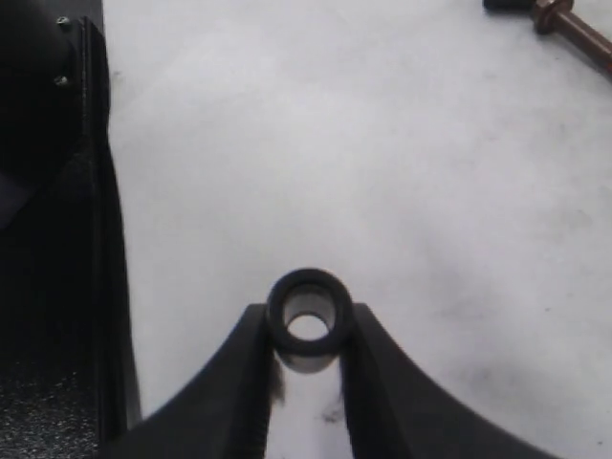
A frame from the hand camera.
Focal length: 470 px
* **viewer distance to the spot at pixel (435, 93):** 23.3 cm
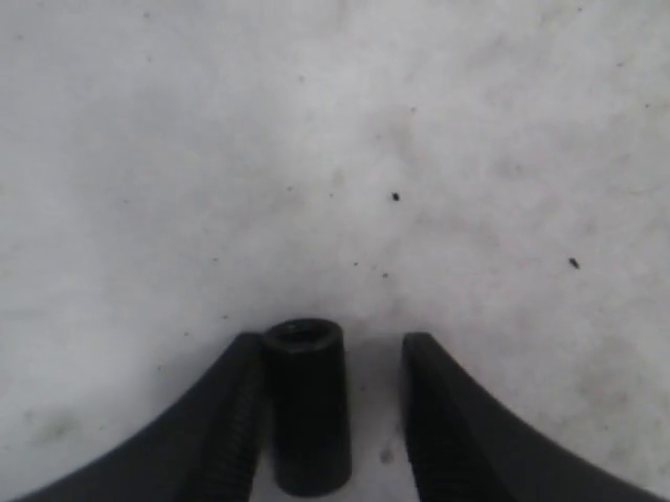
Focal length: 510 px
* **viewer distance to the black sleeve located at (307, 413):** 10.5 cm
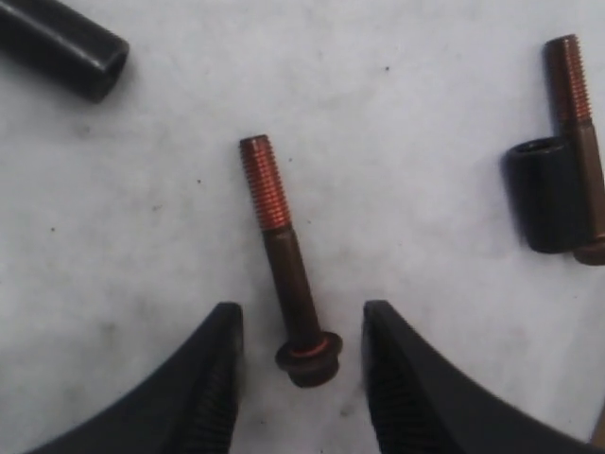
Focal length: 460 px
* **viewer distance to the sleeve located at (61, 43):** 10.7 cm
